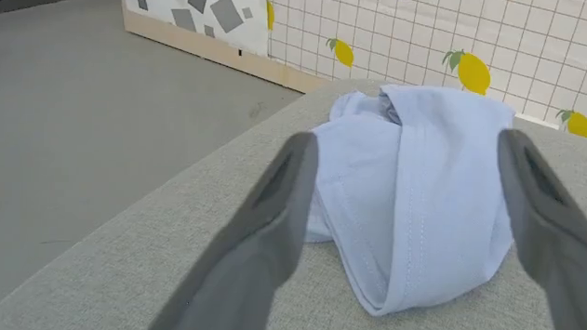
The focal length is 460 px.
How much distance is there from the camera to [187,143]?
44.18 inches

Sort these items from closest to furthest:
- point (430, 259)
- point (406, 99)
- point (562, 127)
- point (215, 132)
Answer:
1. point (430, 259)
2. point (406, 99)
3. point (562, 127)
4. point (215, 132)

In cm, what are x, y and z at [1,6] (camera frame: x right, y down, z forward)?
(-101.4, -56.4, 174.2)

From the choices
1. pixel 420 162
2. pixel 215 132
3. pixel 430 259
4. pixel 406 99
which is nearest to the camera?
pixel 430 259

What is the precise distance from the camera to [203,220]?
0.353m

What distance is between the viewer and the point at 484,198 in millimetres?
266

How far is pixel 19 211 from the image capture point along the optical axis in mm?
934

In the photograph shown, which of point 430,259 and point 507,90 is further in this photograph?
point 507,90

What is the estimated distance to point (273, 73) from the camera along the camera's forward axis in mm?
1346

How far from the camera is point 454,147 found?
295 millimetres

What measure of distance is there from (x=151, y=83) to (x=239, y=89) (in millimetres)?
247

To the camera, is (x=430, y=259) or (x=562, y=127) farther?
(x=562, y=127)

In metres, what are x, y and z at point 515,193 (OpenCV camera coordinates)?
(0.046, 0.006, 0.089)

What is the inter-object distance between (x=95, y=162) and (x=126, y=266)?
0.804 m

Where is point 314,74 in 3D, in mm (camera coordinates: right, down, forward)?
(59, -252, 1258)

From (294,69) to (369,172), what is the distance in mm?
1028

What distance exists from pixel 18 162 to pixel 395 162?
0.984m

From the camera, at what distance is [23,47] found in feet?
5.071

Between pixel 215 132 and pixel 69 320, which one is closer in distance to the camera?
pixel 69 320

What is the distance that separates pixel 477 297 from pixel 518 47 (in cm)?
79.5

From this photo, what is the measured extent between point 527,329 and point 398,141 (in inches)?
5.74

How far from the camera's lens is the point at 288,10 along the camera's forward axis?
1205mm

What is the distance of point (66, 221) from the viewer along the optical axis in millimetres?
917
